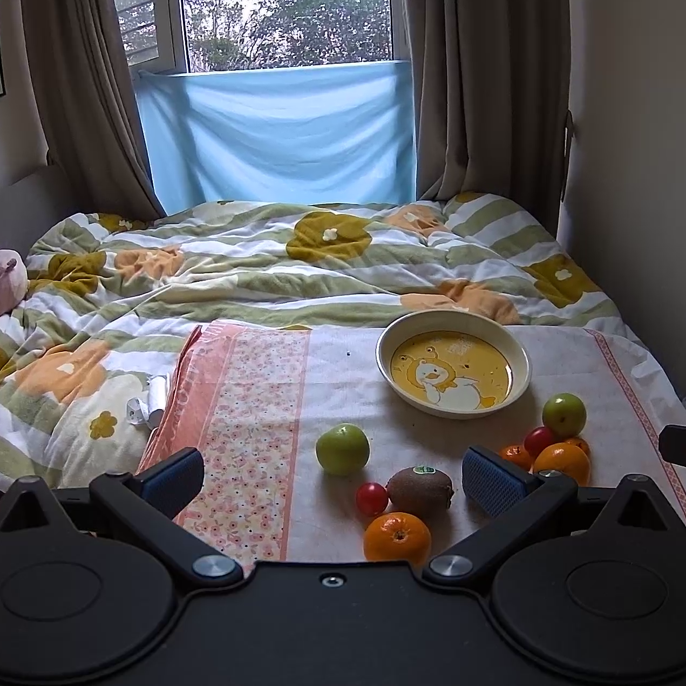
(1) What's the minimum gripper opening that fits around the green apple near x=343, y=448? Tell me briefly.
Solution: That'd be about 53 mm.
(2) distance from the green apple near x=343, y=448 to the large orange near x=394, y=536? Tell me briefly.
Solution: Looks like 106 mm.
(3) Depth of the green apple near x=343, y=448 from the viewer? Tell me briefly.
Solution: It's roughly 384 mm from the lens.
